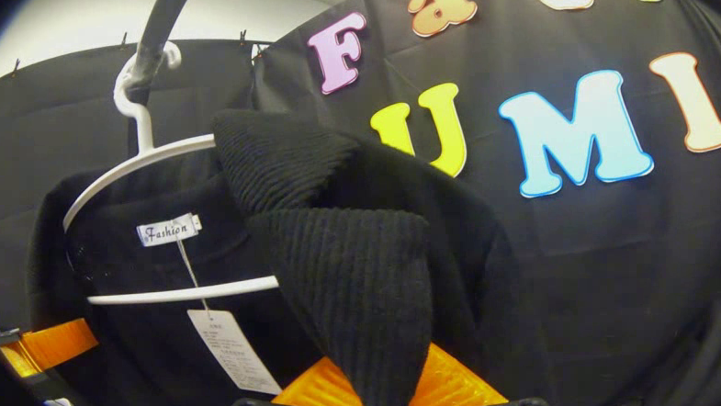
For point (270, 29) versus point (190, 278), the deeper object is point (270, 29).
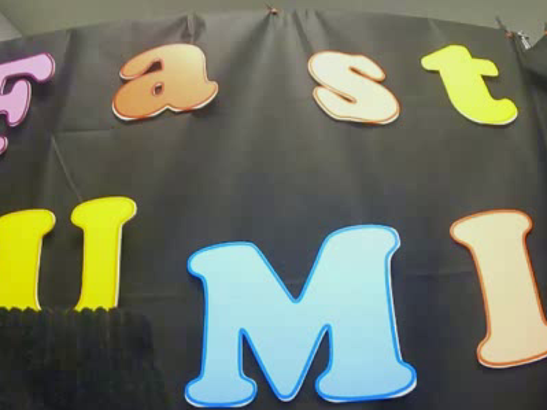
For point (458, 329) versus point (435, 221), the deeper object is point (435, 221).
